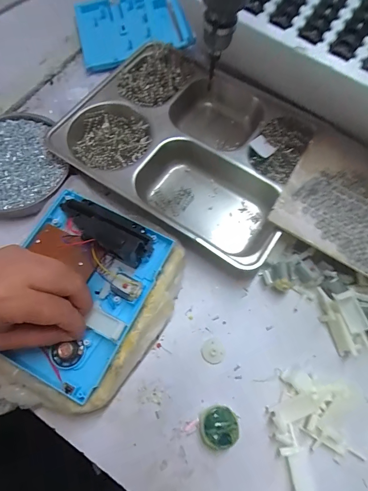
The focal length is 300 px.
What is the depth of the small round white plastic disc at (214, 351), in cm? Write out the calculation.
Endpoints: (212, 338), (212, 365)
True span ≈ 2.6 cm
Span in the image = 365 - 338 = 27 px
Distance = focal length × true span / span in the image = 300 × 2.6 / 27 = 28.9 cm
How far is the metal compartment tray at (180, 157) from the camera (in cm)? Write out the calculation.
Endpoints: (70, 109), (279, 239)
True span ≈ 30.1 cm
Span in the image = √((279 - 70)² + (239 - 109)²) = 246 px
Distance = focal length × true span / span in the image = 300 × 30.1 / 246 = 36.7 cm
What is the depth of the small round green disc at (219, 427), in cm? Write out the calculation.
Endpoints: (219, 405), (219, 450)
True span ≈ 4.1 cm
Span in the image = 450 - 405 = 45 px
Distance = focal length × true span / span in the image = 300 × 4.1 / 45 = 27.3 cm
